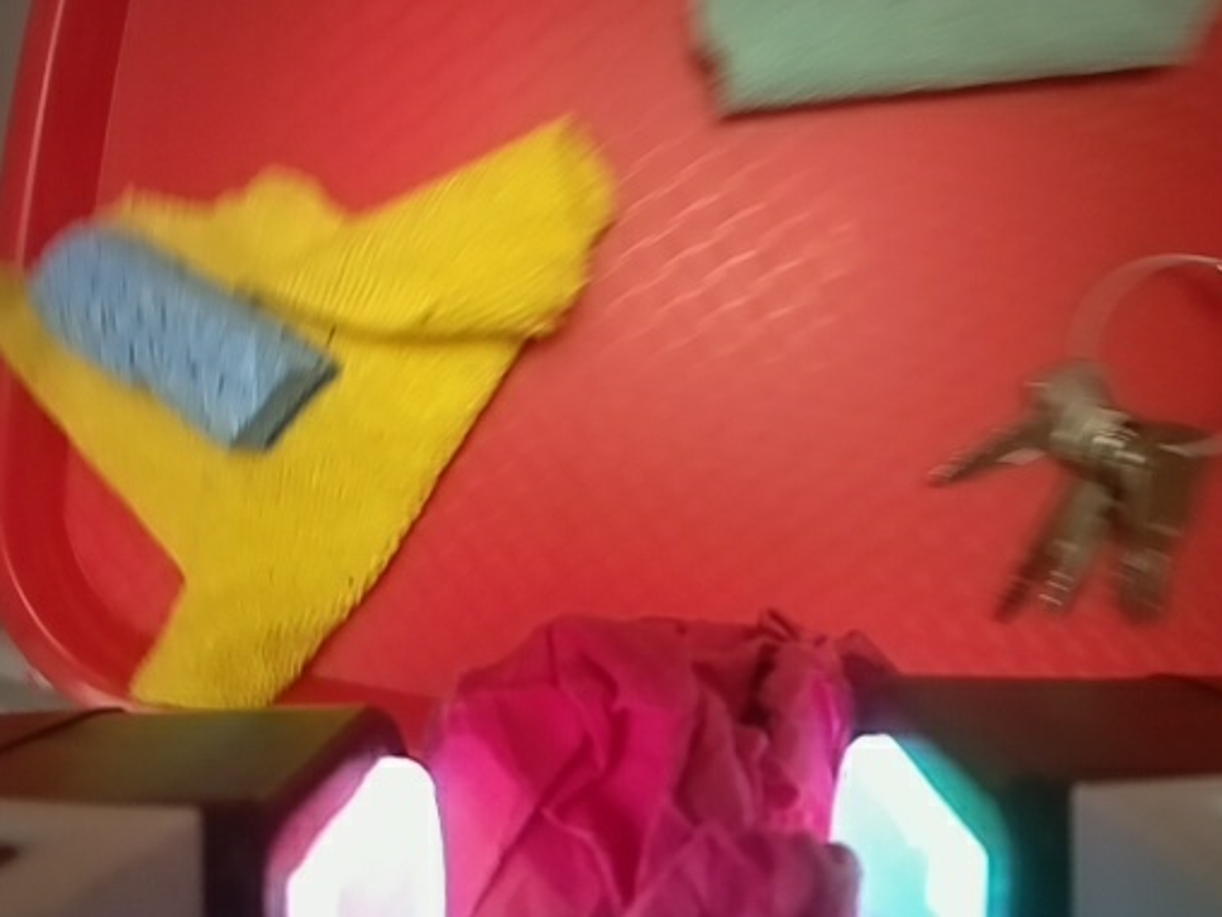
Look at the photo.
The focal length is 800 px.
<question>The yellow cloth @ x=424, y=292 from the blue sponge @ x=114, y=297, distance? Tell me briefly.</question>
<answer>approx 7.0 cm</answer>
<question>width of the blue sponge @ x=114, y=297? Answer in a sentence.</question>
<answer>That'd be about 2.9 cm.</answer>
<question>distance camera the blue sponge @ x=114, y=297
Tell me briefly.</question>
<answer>Estimated at 17.5 cm.</answer>
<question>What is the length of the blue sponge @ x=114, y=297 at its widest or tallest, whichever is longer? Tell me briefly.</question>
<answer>around 6.6 cm</answer>
